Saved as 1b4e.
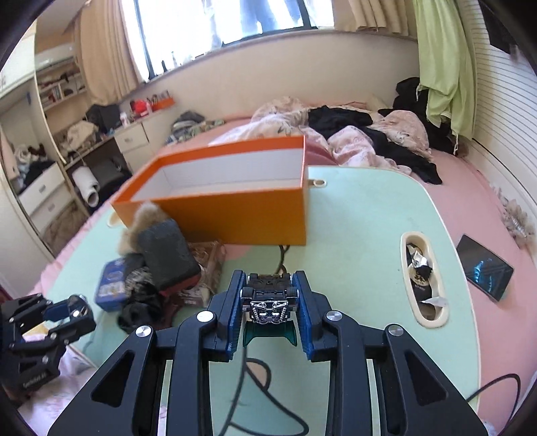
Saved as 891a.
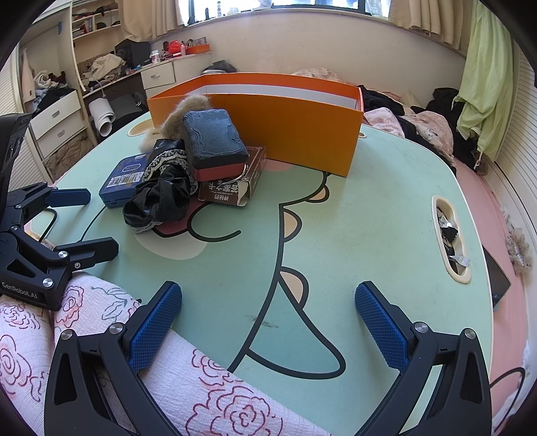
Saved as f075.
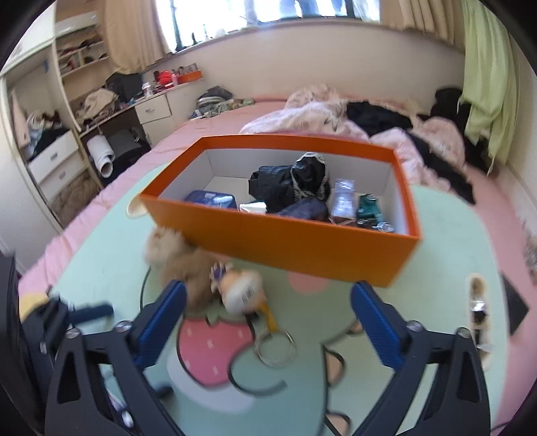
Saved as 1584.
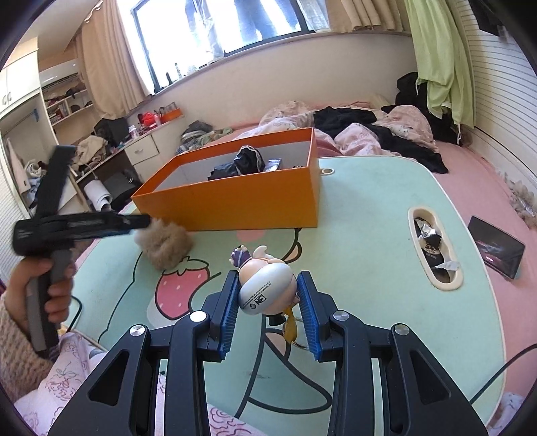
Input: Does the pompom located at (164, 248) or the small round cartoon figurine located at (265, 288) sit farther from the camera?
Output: pompom
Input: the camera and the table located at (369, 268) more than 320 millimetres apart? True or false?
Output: False
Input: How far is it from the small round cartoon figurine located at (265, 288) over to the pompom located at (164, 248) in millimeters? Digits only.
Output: 150
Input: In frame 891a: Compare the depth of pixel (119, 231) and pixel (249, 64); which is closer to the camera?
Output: pixel (119, 231)
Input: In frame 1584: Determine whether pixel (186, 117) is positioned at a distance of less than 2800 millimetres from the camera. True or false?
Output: True
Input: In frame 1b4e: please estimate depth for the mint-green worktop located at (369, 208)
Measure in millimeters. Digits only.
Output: 221
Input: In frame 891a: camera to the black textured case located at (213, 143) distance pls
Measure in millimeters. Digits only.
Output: 127
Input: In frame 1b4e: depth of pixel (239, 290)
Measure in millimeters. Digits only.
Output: 97
